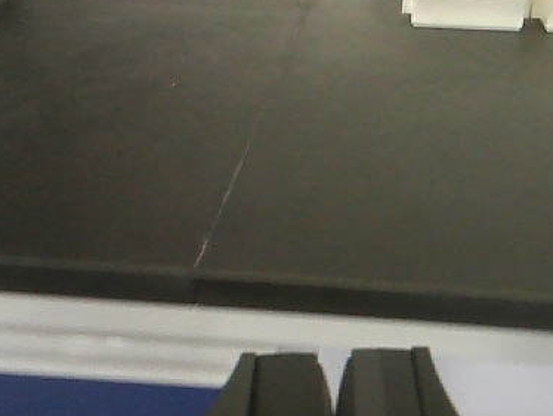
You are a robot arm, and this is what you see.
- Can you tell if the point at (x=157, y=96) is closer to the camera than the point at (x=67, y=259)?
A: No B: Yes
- A
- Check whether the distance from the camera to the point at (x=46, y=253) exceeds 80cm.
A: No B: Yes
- A
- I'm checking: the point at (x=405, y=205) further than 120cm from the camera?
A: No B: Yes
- A
